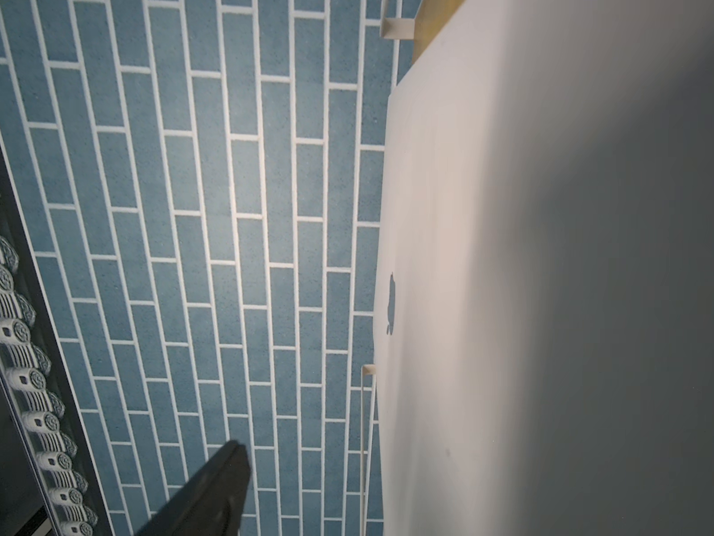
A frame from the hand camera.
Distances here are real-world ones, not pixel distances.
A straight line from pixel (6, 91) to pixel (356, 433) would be 66.1 cm long.
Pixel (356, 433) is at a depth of 52.1 cm.
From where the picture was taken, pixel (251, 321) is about 46.4 cm away.
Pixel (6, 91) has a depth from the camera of 38.2 cm.
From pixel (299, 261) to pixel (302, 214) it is 6.4 cm.
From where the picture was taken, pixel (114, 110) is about 38.7 cm away.
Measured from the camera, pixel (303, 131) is 39.2 cm away.
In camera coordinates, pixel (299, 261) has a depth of 44.0 cm.
